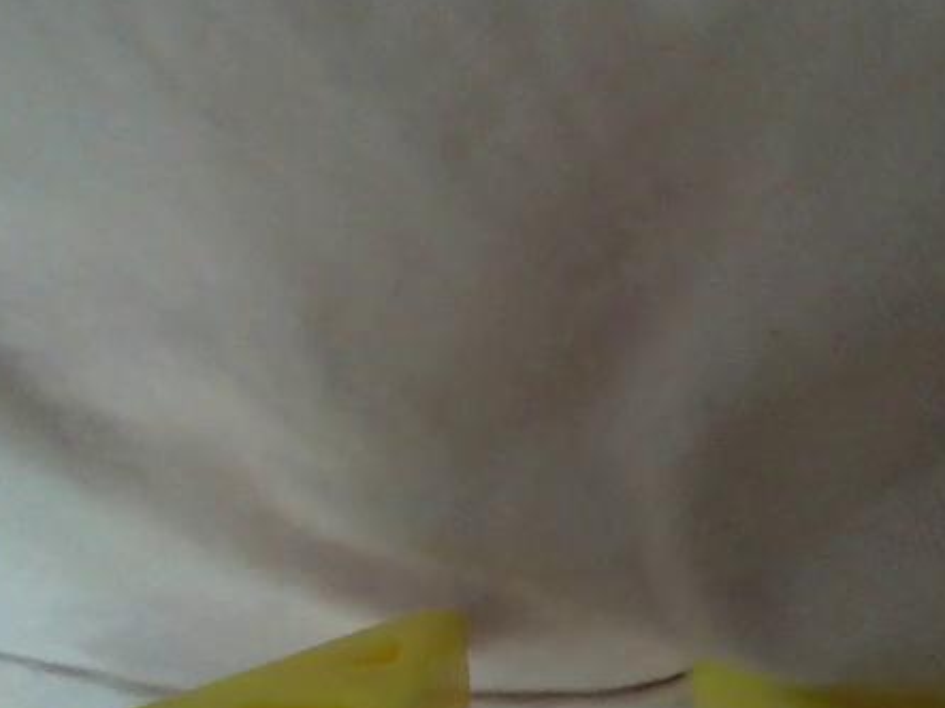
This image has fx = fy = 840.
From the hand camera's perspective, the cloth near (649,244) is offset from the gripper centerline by 4.8cm up.
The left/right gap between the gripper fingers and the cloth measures 0.4cm to the right.
